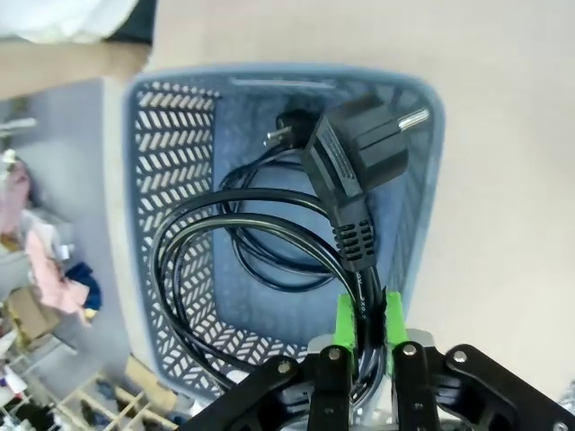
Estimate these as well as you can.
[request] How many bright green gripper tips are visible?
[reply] There are two bright green gripper tips visible.
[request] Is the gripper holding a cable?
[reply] Yes, it is.
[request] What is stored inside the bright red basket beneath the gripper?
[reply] The basket is greyish blue rather than bright red, and it contains a black cable.
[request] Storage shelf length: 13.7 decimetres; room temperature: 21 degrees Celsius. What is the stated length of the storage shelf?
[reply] 13.7 decimetres
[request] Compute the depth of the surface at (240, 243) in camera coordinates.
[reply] Looks like 348 millimetres.
